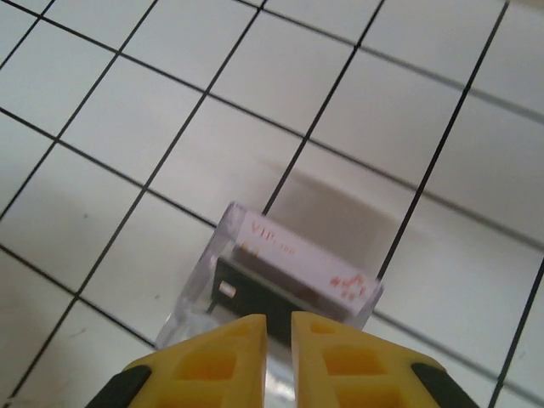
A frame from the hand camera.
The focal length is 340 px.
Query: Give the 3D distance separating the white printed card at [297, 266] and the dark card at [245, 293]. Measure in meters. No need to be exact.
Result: approximately 0.04 meters
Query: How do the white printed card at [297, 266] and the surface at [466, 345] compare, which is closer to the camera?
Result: the white printed card at [297, 266]
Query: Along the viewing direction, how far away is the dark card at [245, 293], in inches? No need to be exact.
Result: approximately 8 inches
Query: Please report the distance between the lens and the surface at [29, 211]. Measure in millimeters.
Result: approximately 285 millimeters
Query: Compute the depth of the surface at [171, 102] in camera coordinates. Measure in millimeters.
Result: approximately 299 millimeters
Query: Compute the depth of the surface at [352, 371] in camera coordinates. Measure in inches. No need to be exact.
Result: approximately 3 inches
